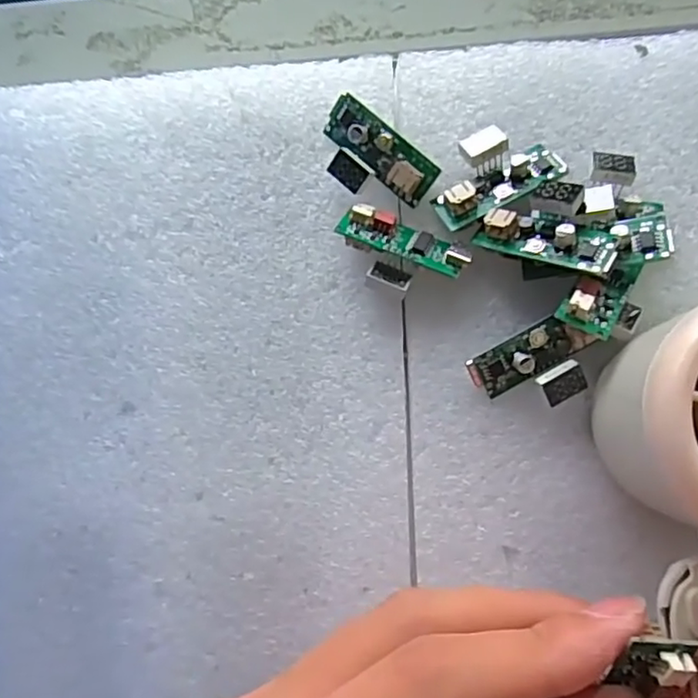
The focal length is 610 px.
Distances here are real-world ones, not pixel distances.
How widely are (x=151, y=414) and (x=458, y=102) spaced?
134 mm

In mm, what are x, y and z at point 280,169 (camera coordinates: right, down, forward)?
(-21, -56, 194)

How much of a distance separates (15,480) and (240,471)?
71 mm

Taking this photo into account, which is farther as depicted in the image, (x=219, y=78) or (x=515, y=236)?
(x=219, y=78)

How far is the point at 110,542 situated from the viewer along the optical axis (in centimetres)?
18.3

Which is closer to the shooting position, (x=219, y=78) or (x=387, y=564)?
(x=387, y=564)

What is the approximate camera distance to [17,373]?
19.4 cm

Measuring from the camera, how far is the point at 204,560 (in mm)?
179

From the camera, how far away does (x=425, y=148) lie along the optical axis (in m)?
0.188

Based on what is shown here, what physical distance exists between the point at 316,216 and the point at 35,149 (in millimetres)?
98

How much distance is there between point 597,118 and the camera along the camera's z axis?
0.187 m

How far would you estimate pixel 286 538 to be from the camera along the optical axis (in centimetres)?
17.8

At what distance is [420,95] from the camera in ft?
0.623

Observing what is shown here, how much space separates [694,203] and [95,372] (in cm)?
18.8

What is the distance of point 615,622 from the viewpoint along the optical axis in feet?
0.404

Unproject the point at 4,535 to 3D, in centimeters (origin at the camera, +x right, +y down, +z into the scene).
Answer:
(-10.5, 5.7, 18.8)

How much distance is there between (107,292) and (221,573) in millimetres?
94

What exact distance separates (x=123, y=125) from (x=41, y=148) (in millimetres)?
29

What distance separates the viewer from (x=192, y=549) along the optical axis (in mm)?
179

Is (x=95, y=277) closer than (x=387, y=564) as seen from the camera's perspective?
No

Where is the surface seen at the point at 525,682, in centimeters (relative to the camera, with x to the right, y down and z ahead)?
(3.3, 6.3, 11.6)
